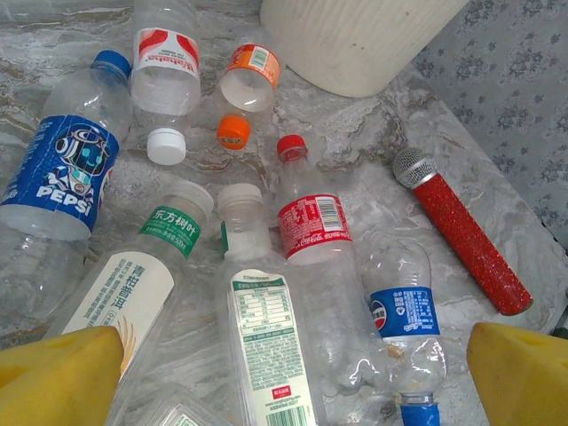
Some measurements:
In the photo, does the small blue-labelled bottle near (x=404, y=314) appear to the left of the hand? (Y/N)
N
In the photo, does the Pepsi bottle near (x=62, y=169) appear to the left of the hand? (Y/N)
Y
In the photo, does the red-capped Coca-Cola bottle near (x=311, y=240) appear to the left of the hand? (Y/N)
N
In the photo, does the red microphone near (x=466, y=234) appear to the left of the hand? (Y/N)
N
How far must I push the gripper forward so the fingertips line up with the Pepsi bottle near (x=62, y=169)?
Something like 0.153 m.
